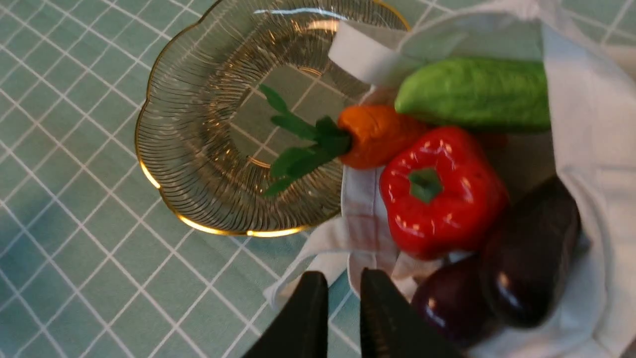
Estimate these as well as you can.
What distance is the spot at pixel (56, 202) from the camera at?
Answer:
roughly 40.8 cm
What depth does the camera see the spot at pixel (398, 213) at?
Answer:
roughly 29.2 cm
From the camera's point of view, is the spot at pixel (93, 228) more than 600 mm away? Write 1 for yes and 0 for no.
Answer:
0
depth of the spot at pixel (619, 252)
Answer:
roughly 25.5 cm
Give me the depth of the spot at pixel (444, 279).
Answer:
roughly 26.5 cm
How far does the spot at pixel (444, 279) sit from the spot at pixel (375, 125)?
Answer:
roughly 10.8 cm
